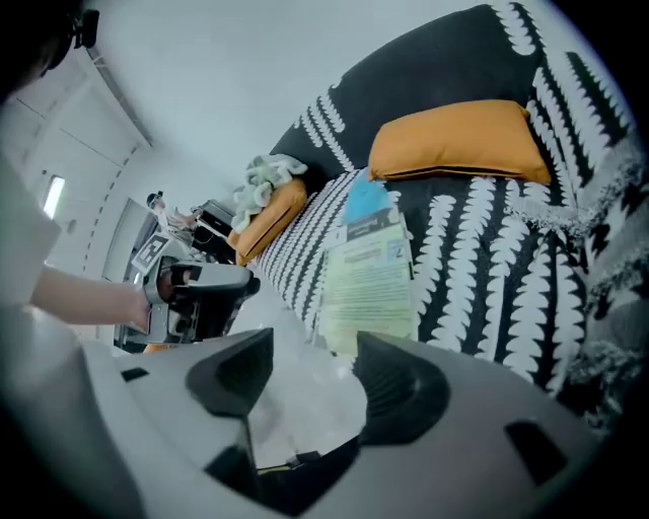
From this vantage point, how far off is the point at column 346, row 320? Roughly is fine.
276mm.
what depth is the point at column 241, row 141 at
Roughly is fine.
872mm.
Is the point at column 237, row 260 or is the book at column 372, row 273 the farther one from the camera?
The point at column 237, row 260.
